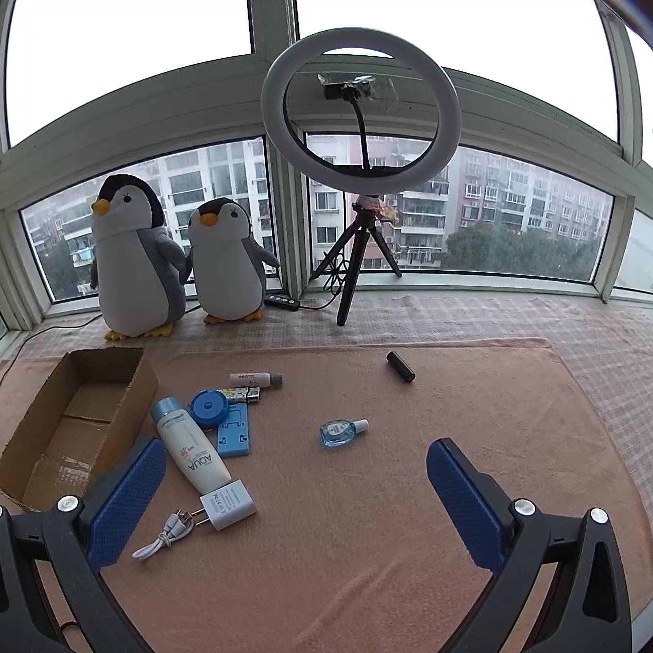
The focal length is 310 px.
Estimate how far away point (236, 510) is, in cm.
26.4
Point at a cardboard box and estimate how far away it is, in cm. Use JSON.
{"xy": [86, 416], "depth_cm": 37.8}
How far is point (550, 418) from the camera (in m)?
0.32
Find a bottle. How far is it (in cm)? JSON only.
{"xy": [337, 431], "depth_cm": 33.4}
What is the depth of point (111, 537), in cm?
6.3
